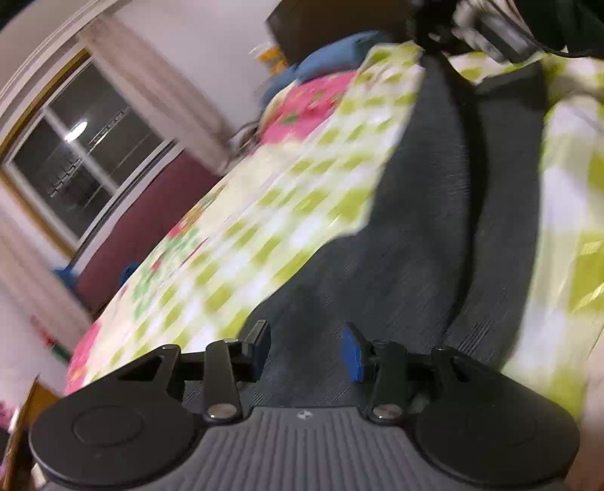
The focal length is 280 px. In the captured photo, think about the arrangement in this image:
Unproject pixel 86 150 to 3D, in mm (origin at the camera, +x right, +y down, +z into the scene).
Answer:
(-1928, -991, 1827)

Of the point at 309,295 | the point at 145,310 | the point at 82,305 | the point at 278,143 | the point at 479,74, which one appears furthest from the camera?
the point at 82,305

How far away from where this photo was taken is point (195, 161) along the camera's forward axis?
2.035 meters

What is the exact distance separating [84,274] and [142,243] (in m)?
0.634

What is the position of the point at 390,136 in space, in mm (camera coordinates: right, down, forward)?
(149, -212, 431)

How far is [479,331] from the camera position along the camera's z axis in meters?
0.150

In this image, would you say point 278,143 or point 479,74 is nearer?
point 479,74

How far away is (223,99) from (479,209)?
245.5 centimetres

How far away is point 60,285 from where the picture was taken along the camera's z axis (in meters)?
1.685

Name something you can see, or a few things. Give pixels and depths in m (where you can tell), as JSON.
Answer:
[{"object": "green-and-white checked sheet", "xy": [286, 211], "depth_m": 0.498}, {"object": "window", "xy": [76, 150]}]

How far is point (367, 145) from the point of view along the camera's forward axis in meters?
0.490

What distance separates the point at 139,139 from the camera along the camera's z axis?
6.673 ft

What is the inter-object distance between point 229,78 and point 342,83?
5.915 feet

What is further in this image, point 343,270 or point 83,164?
point 83,164

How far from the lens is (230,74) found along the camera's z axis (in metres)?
1.982

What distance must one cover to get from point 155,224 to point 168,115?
87.5 centimetres

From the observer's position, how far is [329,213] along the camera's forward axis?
0.377 metres

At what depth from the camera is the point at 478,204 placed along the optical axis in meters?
0.210
